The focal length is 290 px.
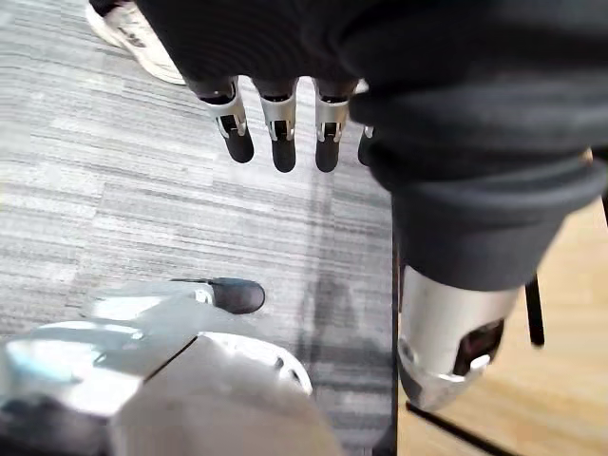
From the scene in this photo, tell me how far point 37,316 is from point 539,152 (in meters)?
0.72

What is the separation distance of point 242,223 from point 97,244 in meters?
0.27

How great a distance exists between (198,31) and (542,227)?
0.304 ft

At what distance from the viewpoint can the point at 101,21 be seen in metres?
0.61

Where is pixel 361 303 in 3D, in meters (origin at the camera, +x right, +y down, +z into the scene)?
(0.113, 0.152, 0.653)

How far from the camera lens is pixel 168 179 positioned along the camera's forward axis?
609 mm

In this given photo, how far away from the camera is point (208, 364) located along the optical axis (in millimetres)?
176

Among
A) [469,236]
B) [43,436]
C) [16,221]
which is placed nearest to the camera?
[469,236]

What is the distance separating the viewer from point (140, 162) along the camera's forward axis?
0.60 m

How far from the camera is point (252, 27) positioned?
0.07m

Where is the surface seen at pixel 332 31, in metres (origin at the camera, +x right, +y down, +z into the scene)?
(0.004, -0.041, 0.058)

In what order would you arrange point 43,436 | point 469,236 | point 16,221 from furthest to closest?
point 16,221
point 43,436
point 469,236

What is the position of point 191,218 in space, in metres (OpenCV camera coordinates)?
(-0.252, -0.039, 0.603)

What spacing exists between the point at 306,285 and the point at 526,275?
0.57 metres

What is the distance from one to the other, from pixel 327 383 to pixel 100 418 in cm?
51.8

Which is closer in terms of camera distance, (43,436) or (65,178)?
(43,436)

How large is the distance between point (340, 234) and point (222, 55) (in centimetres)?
61.1

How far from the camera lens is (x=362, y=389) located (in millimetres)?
602

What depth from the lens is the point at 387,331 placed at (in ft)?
2.13

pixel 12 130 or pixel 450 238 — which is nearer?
pixel 450 238

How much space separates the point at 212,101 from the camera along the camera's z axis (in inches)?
4.96

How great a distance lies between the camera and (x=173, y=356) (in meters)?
0.18

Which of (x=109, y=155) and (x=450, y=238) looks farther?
(x=109, y=155)
